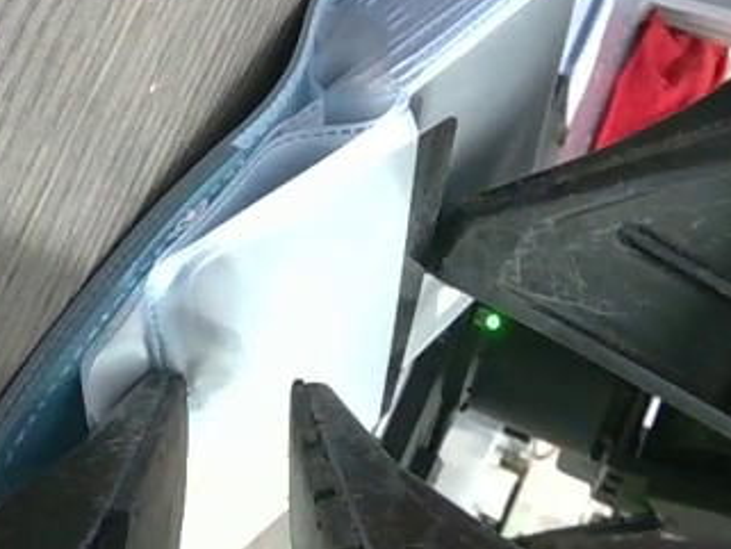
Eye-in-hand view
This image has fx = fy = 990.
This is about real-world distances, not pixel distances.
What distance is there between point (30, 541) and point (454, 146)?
11.2 centimeters
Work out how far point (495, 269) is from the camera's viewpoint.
18.2 centimeters
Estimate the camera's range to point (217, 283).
14.1 centimeters
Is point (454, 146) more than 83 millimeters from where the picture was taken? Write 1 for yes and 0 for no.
1
